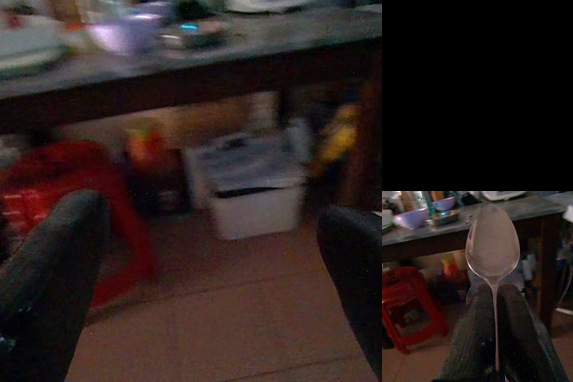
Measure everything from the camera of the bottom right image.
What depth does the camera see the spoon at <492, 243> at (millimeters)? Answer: 118
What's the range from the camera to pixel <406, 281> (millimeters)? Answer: 906
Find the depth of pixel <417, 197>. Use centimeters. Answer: 89
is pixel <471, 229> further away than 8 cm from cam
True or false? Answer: True
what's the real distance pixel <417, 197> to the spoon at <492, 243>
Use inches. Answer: 38
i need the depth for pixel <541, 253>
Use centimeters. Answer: 63
